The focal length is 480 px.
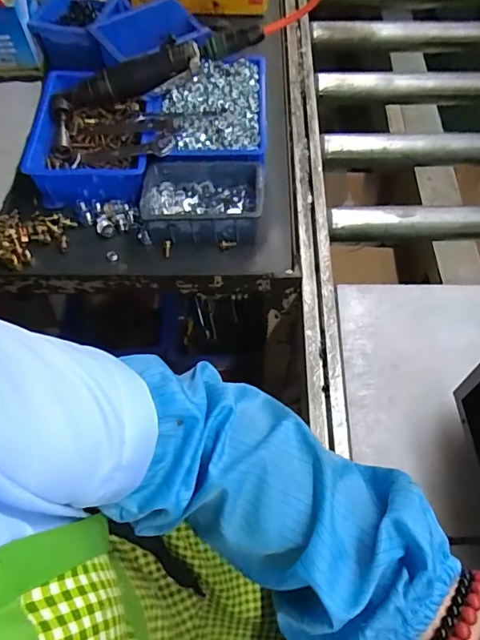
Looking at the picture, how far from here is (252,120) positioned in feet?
2.099

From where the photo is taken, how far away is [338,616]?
228 millimetres

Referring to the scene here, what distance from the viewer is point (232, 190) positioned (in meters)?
0.642

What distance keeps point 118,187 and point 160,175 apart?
5.5 cm

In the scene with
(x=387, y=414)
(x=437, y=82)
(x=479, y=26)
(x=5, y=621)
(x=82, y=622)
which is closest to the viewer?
(x=5, y=621)

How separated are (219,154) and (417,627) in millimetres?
540

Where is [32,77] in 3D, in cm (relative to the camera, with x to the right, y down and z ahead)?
(-31.6, -37.1, 78.5)

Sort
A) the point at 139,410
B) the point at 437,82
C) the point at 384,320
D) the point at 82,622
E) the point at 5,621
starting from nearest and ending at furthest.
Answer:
the point at 5,621, the point at 82,622, the point at 139,410, the point at 384,320, the point at 437,82

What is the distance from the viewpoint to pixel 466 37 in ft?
2.946

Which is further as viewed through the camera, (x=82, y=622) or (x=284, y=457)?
(x=284, y=457)

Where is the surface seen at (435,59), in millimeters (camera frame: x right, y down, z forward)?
(387, -506, 953)

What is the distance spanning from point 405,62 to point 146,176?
64.6 centimetres

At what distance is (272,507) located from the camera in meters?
0.270

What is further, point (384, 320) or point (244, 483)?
point (384, 320)

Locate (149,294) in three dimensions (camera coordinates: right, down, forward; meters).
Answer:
(-0.168, -0.045, 0.935)

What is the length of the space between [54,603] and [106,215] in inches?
19.62

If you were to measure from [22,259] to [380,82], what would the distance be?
2.081ft

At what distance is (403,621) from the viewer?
8.91 inches

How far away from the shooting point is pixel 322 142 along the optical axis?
2.465 ft

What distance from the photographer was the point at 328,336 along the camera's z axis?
560mm

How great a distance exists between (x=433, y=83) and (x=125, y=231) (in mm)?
580

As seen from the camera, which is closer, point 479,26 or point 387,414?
point 387,414

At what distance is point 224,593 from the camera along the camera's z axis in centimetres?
55.6
